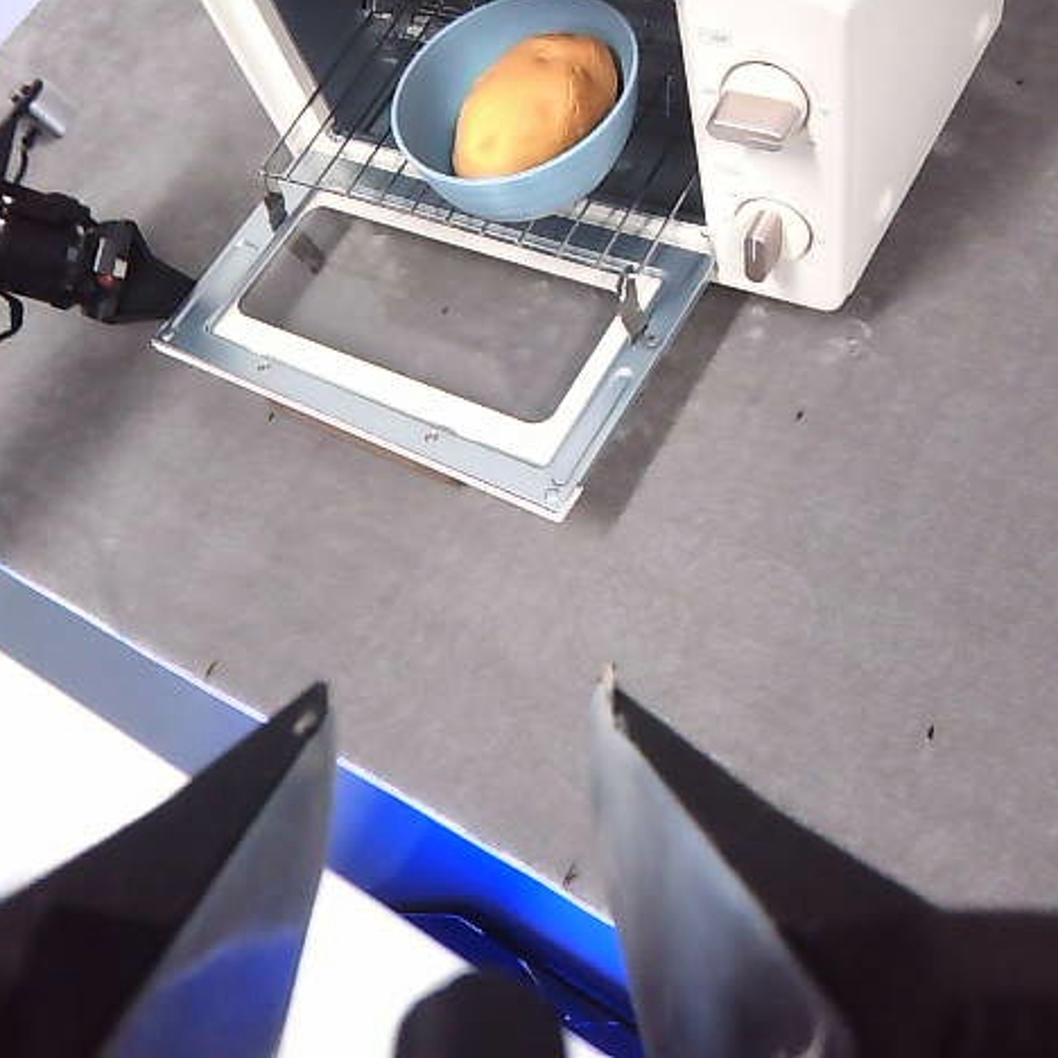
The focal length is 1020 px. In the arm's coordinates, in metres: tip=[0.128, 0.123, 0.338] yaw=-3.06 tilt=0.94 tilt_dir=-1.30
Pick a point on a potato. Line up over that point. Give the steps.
Potato: at (541, 102)
Going straight down, the gripper lands at: (663, 997)
Offset right in the picture ≈ -0.009 m
Offset up in the picture ≈ 0.352 m
Picture right, in the arm's axes = (cos(yaw), sin(yaw)) = (cos(-3.06), sin(-3.06)) = (-0.997, -0.082)
Picture up, in the arm's axes = (-sin(yaw), cos(yaw)) = (0.082, -0.997)
Move = offset right × picture right + offset up × picture up = -0.009 × (-0.997, -0.082) + 0.352 × (0.082, -0.997) = (0.038, -0.350) m
New position = tip + move = (0.128, 0.123) + (0.038, -0.350) = (0.166, -0.227) m
Distance to move = √(0.038² + (-0.350)²) = 0.352 m
Already lined up (within 0.02 m)? 0.352 ≥ 0.02, so no
